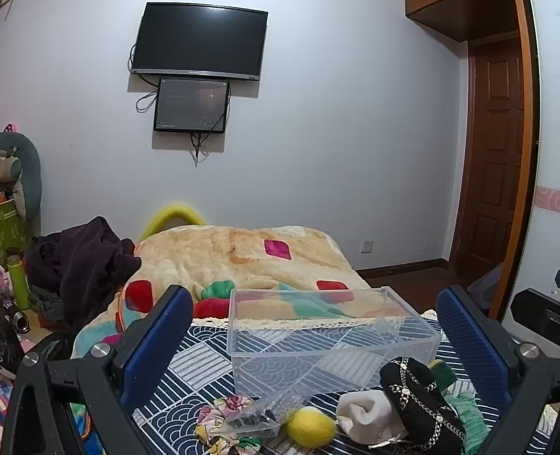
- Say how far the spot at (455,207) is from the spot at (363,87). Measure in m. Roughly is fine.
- 1.29 metres.
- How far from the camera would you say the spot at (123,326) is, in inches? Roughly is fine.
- 23 inches.
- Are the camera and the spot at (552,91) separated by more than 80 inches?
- No.
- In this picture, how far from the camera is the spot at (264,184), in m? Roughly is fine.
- 1.70 metres.
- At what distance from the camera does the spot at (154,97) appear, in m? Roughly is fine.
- 1.39 metres.
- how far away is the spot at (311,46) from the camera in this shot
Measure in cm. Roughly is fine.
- 154 centimetres.
